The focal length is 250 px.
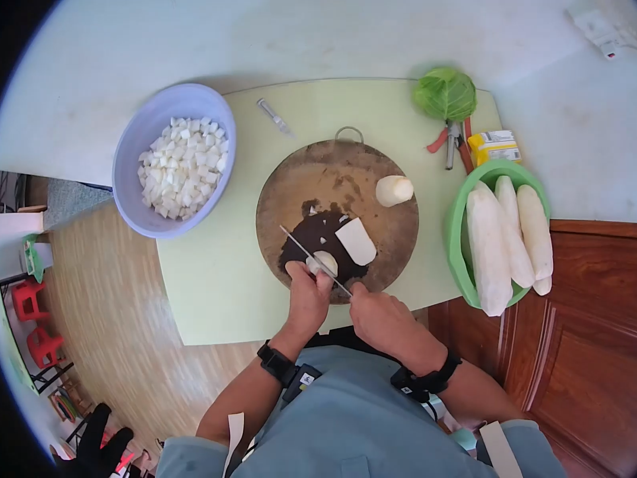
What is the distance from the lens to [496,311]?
36.8 centimetres

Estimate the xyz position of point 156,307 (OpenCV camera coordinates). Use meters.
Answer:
(-0.951, 0.392, 1.160)

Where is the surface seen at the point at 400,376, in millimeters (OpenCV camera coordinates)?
(115, 205, 307)

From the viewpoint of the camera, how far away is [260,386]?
0.958 feet

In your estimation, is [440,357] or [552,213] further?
[552,213]

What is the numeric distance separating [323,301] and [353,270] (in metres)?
0.13

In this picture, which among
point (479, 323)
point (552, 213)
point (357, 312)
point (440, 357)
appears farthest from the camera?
point (479, 323)

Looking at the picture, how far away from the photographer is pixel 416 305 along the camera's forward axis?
0.53 meters

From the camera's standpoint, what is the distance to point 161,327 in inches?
45.80

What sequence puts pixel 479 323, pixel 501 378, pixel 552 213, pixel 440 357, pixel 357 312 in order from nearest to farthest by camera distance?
pixel 440 357 < pixel 357 312 < pixel 552 213 < pixel 501 378 < pixel 479 323

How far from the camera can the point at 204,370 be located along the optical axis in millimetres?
1208

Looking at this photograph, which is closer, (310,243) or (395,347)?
(395,347)

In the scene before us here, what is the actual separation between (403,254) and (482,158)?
12.66 inches

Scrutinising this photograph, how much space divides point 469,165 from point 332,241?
401 millimetres

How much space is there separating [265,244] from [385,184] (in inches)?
10.11

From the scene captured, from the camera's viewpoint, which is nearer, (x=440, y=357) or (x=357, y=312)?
(x=440, y=357)

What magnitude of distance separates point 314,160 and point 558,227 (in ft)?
2.00

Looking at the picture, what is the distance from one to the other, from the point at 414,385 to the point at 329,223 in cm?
33.1

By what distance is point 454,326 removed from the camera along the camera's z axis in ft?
3.21

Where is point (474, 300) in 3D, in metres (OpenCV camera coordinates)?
(0.308, 0.126, 0.407)

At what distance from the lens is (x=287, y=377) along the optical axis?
1.063 feet

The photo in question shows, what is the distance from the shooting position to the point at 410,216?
19.30 inches

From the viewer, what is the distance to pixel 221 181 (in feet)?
1.31
